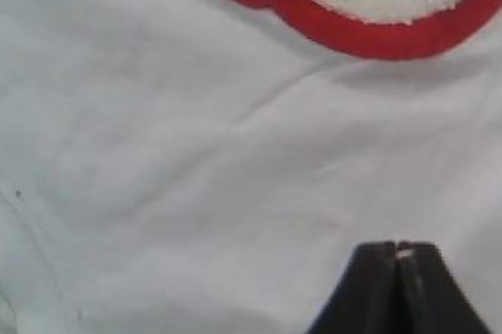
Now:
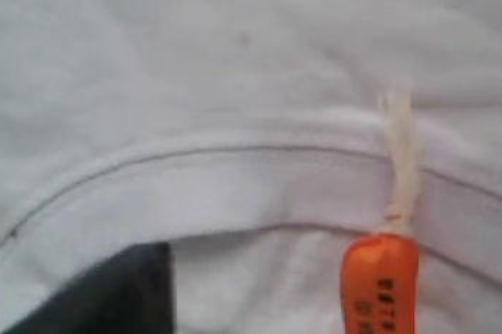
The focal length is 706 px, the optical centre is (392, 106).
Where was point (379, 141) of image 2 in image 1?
out of view
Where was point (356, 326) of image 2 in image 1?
out of view
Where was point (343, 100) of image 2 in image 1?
out of view
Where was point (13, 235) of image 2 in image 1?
out of view
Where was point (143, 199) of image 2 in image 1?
out of view
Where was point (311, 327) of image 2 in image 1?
out of view
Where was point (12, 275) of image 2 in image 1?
out of view
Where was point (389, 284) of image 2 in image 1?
out of view
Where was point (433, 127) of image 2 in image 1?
out of view
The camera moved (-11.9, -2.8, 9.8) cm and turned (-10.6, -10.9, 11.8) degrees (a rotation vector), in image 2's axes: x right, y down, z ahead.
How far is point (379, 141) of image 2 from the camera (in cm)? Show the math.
Same point in image 1: out of view, so can't triangulate
Depth by eye ≈ 14.3 cm
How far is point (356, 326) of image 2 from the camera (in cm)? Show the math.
Same point in image 1: out of view, so can't triangulate
Depth by eye ≈ 13.5 cm
